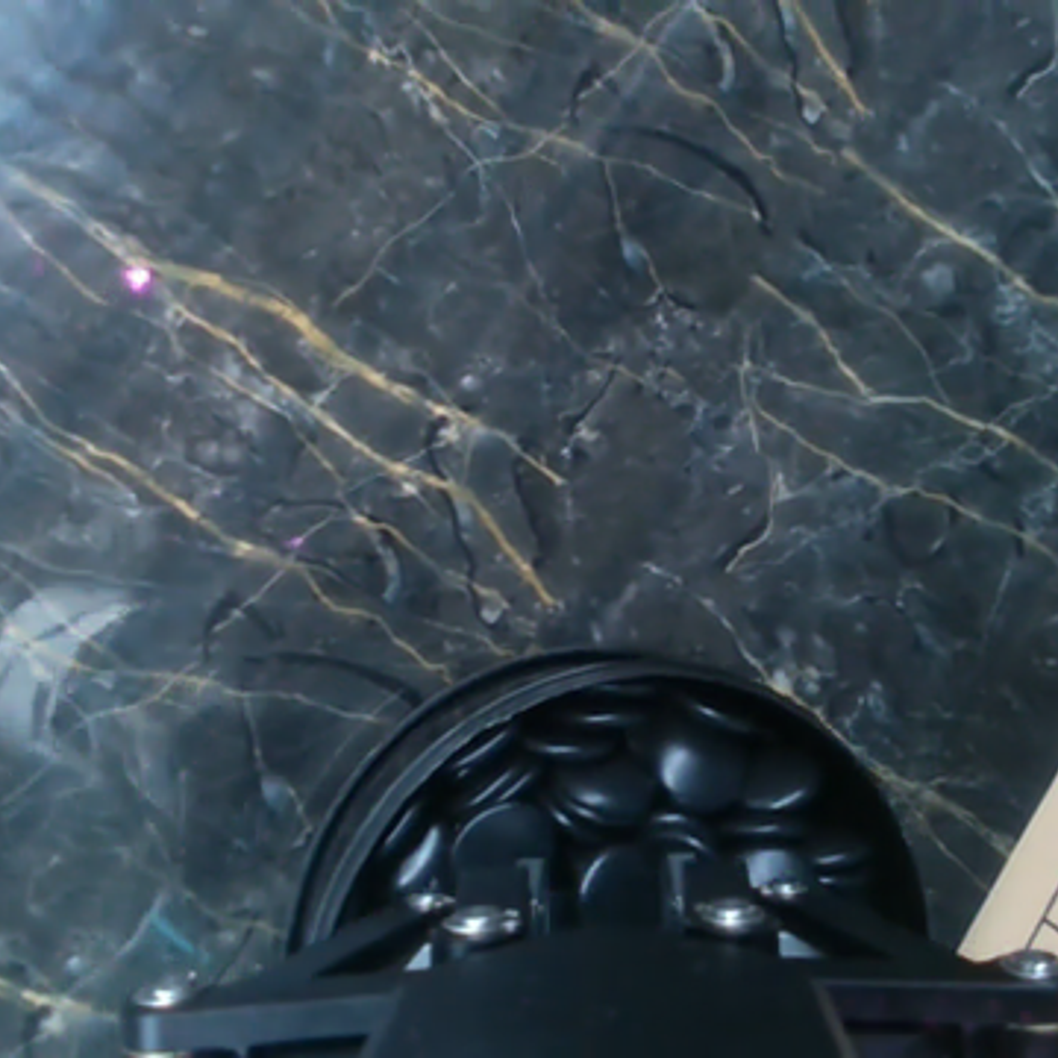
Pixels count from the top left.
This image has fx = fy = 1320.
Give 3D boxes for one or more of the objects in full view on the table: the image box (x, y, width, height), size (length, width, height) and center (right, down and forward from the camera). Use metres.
- black bowl: [285, 649, 641, 303]; [0.127, 0.056, 0.052]; [0.015, 0.053, 0.283] m

